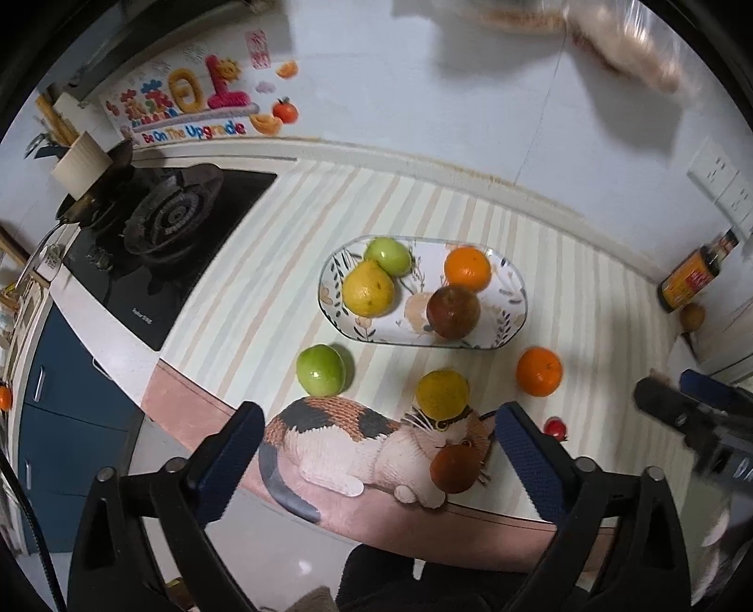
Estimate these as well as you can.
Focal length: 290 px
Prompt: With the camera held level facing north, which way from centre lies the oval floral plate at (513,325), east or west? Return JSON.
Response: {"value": "east"}

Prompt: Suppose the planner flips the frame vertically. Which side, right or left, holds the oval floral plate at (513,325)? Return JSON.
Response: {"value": "right"}

